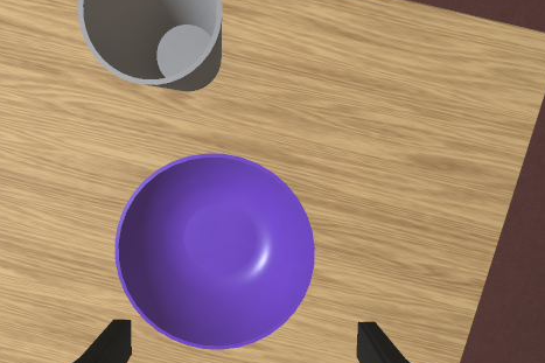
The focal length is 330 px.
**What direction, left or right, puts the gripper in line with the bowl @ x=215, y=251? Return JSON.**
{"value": "left"}

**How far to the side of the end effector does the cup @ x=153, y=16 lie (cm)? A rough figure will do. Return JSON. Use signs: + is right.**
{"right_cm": -7}

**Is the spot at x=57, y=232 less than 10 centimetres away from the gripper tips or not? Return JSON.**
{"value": false}

